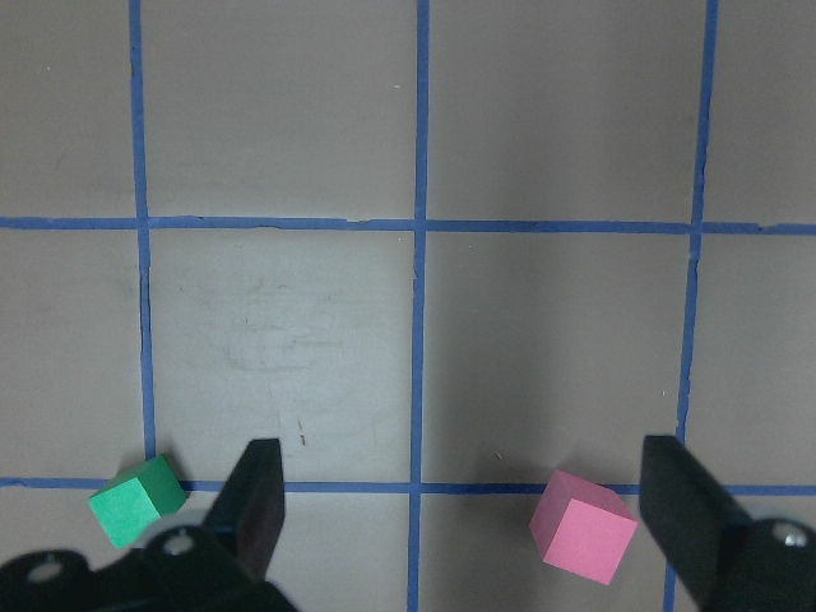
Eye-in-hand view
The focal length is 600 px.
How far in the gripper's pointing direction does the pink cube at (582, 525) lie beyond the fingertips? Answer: roughly 11.3 in
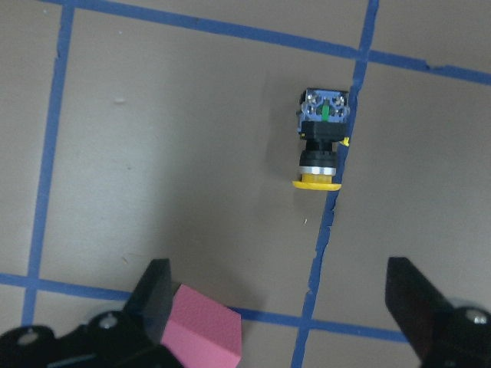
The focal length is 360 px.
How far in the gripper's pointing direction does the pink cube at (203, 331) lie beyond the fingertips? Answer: roughly 3.3 in
